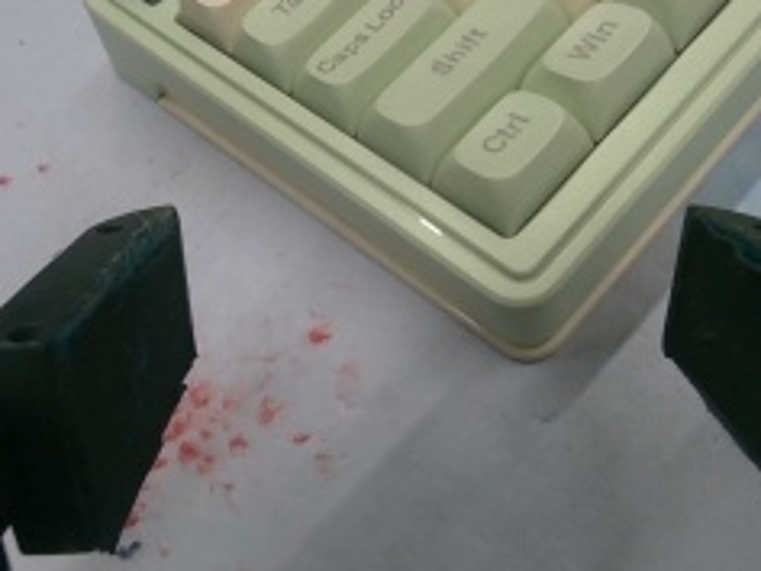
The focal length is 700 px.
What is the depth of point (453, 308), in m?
0.132
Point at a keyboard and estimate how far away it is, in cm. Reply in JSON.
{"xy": [485, 75], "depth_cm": 12.2}
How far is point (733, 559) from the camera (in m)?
0.104
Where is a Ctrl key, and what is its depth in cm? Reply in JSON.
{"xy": [511, 162], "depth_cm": 11.2}
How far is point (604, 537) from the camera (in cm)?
11.1
